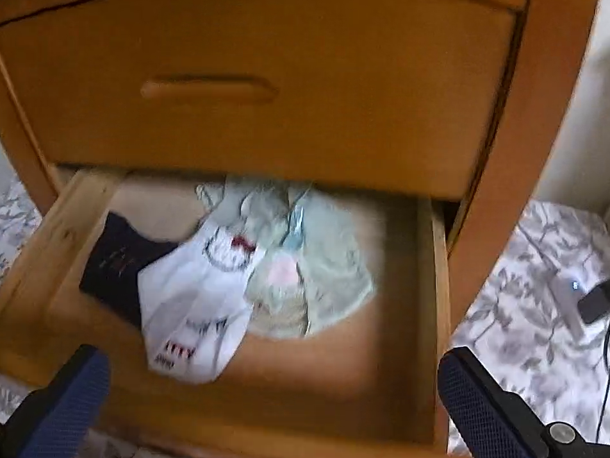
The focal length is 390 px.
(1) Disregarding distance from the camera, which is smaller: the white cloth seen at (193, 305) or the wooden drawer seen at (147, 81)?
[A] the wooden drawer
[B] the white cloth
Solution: B
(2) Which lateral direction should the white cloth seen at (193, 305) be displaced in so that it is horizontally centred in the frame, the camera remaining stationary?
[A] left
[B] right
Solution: B
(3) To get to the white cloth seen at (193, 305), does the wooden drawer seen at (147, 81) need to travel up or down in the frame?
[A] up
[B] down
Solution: B
